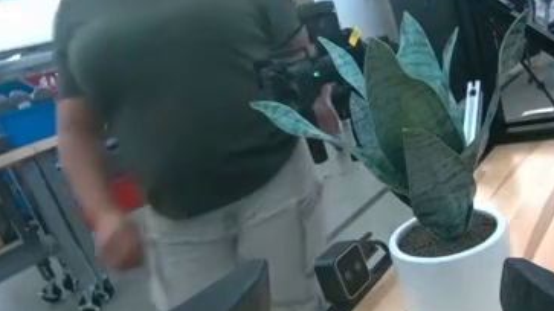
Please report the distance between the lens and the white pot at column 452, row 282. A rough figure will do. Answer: 14 inches.
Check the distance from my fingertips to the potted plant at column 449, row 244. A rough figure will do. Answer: 11 inches.
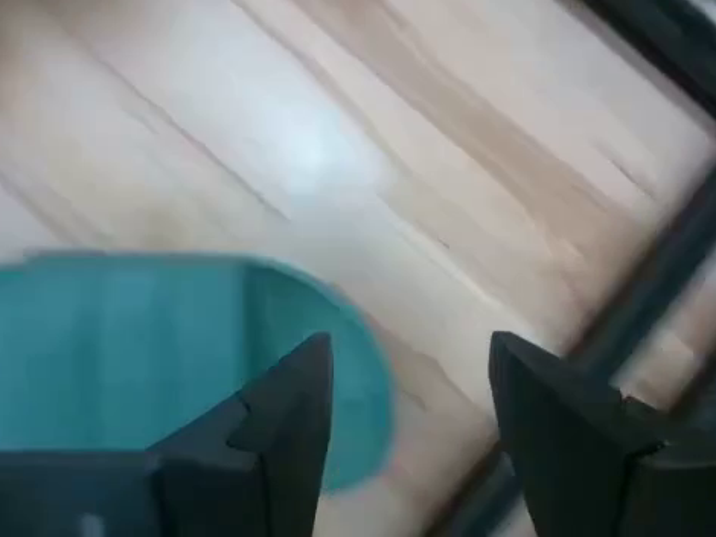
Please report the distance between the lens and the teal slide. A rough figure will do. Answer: 8 inches.
